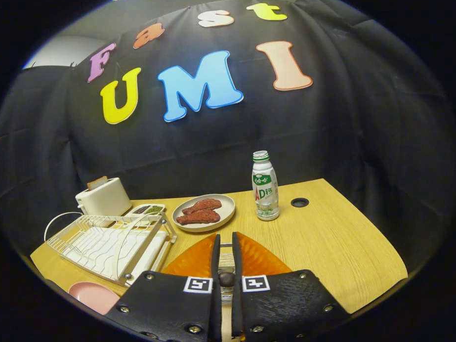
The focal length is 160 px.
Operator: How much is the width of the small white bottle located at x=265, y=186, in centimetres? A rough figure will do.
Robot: 6 centimetres
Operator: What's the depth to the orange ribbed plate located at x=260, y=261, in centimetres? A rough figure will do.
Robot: 9 centimetres
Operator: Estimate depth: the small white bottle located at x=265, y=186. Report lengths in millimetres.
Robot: 359 millimetres
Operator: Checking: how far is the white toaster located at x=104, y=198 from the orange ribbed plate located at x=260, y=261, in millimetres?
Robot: 628 millimetres
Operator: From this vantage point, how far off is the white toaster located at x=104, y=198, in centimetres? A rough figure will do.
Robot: 48 centimetres
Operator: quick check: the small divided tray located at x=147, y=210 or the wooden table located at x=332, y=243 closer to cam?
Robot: The wooden table
